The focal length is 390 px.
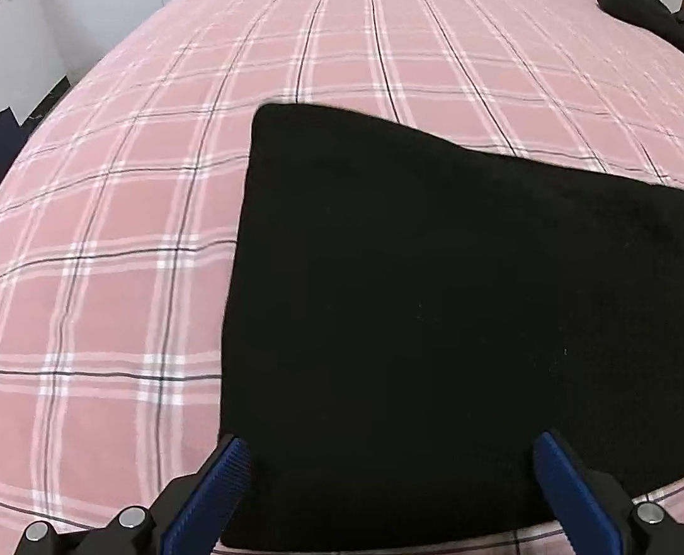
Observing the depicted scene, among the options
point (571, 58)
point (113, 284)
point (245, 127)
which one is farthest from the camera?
point (571, 58)

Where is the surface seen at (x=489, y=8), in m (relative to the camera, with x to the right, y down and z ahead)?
(0.219, -0.458, 0.492)

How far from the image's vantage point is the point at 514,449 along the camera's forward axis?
0.126m

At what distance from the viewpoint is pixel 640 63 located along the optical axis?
1.394 ft

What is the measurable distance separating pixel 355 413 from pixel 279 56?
385 mm

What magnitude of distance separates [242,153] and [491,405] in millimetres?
238

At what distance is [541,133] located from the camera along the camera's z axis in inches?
10.92

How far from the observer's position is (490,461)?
0.124m

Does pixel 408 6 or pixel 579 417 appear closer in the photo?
pixel 579 417

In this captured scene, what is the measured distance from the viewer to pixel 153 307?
0.666ft

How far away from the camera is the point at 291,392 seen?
14.5 cm

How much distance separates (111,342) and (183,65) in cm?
36.1

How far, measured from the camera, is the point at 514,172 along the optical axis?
20.9 centimetres

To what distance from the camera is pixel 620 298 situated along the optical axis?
0.524ft

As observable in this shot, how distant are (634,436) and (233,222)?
248 mm

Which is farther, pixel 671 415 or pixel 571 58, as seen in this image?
pixel 571 58

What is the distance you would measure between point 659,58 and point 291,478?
869 millimetres

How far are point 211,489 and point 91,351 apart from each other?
0.508 feet

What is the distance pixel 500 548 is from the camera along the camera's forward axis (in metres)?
0.121

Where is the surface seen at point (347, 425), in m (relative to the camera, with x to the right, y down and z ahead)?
(0.001, 0.055, 0.136)

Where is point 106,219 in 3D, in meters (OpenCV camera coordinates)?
(-0.177, -0.048, 0.249)

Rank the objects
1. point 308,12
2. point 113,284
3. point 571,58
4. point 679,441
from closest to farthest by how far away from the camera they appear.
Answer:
point 679,441
point 113,284
point 571,58
point 308,12

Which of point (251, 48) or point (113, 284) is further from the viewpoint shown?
point (251, 48)
